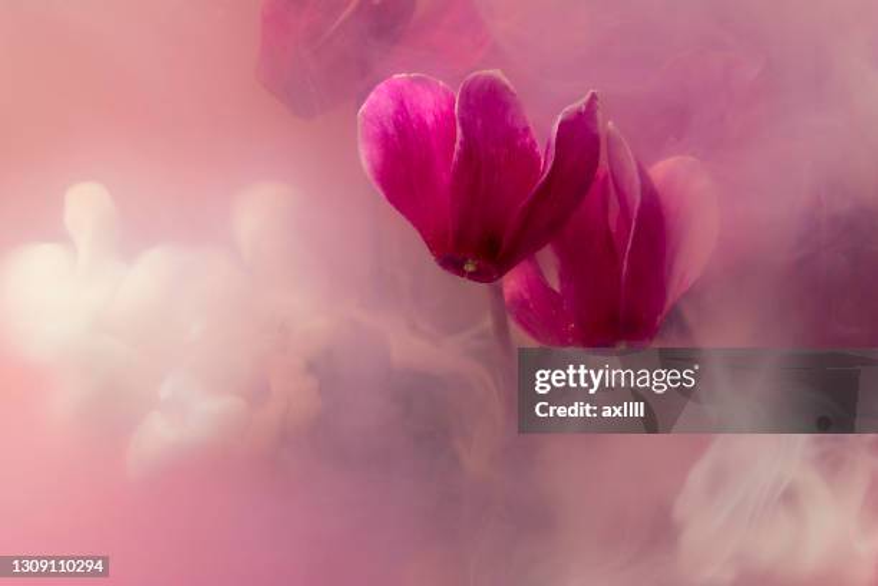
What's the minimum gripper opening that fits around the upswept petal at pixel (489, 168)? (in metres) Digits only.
0.013
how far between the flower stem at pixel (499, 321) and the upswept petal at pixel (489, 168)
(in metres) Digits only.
0.023
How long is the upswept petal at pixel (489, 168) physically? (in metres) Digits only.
0.029
